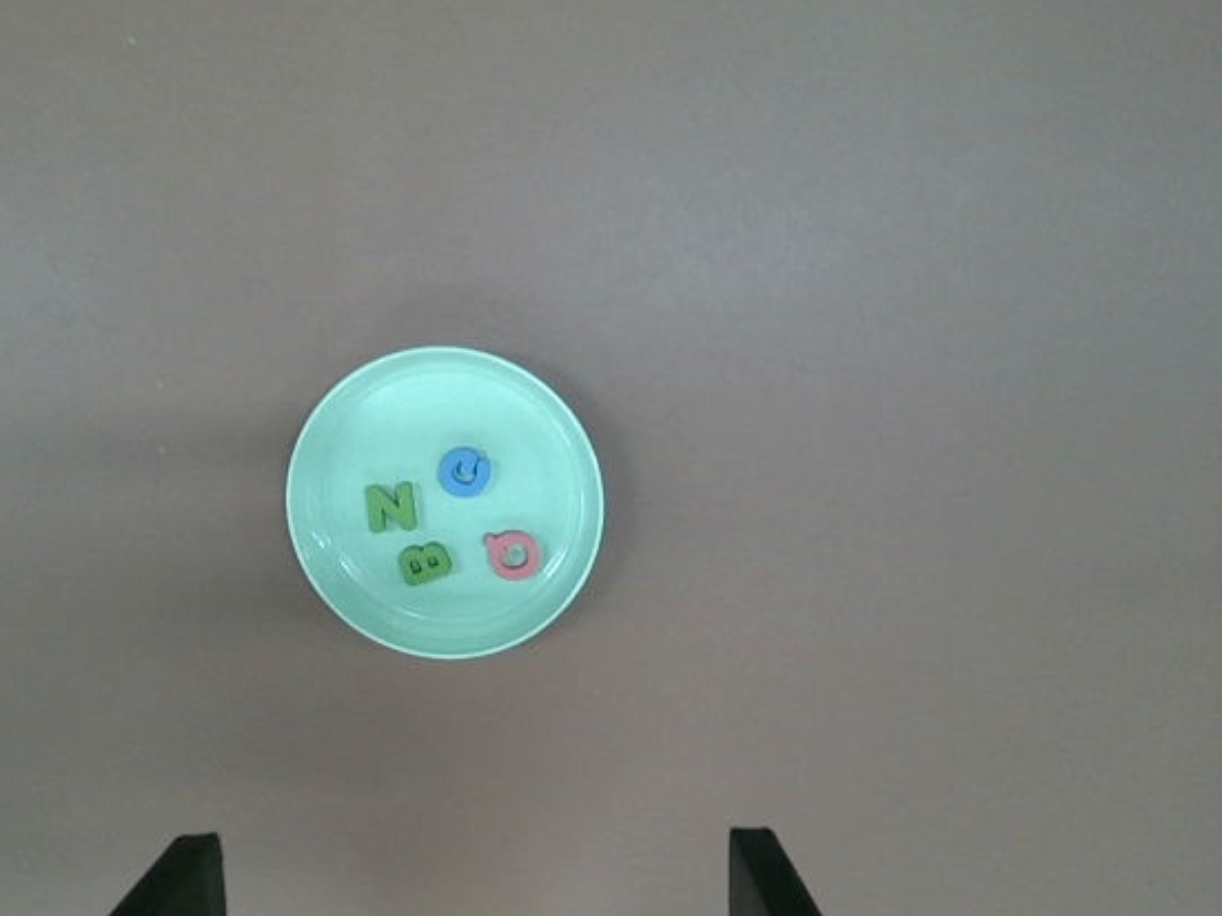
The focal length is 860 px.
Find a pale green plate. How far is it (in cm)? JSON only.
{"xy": [398, 551], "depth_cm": 56.4}
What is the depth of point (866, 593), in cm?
56.3
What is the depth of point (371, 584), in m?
0.568
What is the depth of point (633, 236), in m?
0.517
